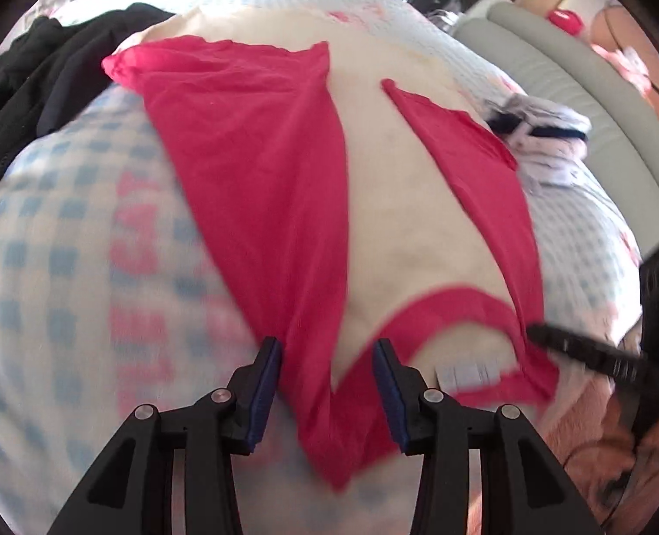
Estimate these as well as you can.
Q: So how much further back is the cream T-shirt located at 396,197 than the surface at 271,196, then?
A. 30 mm B. 42 mm C. 21 mm
A: B
Q: So how much further back is the surface at 387,117 than the red collar located at 444,301, then?
A. 74 mm B. 436 mm C. 133 mm D. 241 mm
A: A
Q: So how much further back is the surface at 477,177 than the surface at 358,309, then?
A. 181 mm B. 434 mm C. 117 mm D. 280 mm
A: C
Q: So how much further back is the surface at 535,237 than the surface at 225,414, then?
A. 199 mm B. 329 mm
A: A
Q: distance camera the surface at 106,282
A. 84 mm B. 48 mm C. 260 mm D. 148 mm
A: A
Q: How much is the distance from the surface at 477,177 to the red collar located at 444,301?
A. 101 mm B. 182 mm C. 56 mm D. 328 mm
A: B
